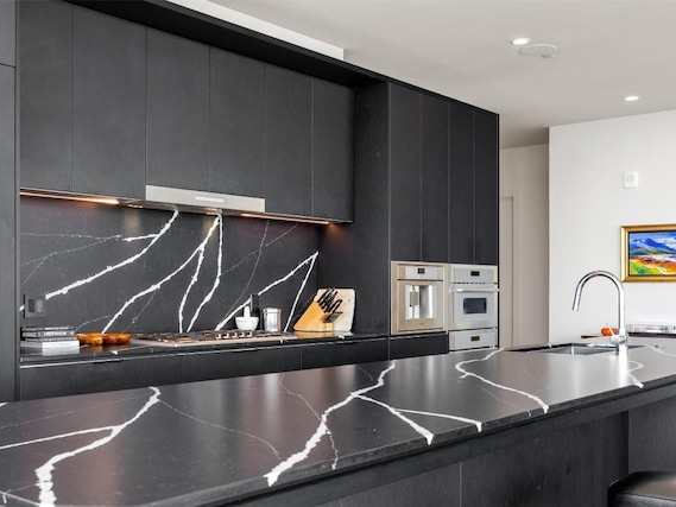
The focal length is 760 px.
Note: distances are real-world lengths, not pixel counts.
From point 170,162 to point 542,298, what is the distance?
507cm

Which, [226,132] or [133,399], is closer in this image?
[133,399]

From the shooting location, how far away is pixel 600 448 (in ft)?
8.72

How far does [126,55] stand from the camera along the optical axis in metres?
3.75

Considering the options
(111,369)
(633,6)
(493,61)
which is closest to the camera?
(111,369)

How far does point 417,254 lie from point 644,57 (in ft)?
6.41

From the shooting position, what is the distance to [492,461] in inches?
81.2

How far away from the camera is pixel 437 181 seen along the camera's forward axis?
17.9 feet

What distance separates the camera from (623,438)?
2844mm

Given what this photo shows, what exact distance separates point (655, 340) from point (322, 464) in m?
3.38

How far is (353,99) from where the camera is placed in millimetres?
5149

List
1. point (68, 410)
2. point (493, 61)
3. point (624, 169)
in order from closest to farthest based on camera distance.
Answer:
point (68, 410)
point (493, 61)
point (624, 169)

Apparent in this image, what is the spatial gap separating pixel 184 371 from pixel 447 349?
7.96ft

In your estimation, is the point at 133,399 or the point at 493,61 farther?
the point at 493,61

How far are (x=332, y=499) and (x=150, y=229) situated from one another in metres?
3.19

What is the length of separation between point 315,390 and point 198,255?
8.67 ft

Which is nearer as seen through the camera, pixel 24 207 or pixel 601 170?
pixel 24 207

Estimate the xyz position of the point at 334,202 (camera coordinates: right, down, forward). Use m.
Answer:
(-0.02, -0.33, 4.95)

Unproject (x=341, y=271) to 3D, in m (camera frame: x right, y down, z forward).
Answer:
(0.02, 0.12, 5.18)

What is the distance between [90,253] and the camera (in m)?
3.98

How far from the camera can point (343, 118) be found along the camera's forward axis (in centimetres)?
506

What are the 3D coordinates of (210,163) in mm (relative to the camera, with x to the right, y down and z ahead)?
(-690, -490, 4137)

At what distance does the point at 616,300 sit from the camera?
6658mm
